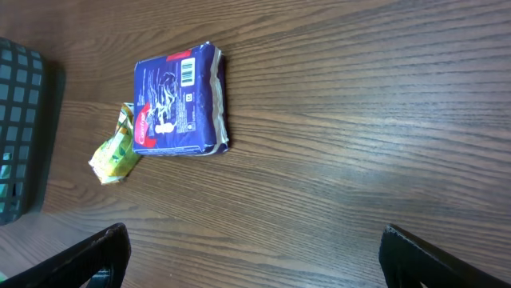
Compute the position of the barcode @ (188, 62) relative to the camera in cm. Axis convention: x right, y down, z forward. [-7.5, -9.4, 30.3]
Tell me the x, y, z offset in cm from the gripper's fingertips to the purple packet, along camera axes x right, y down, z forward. [-8.6, -10.0, 21.0]
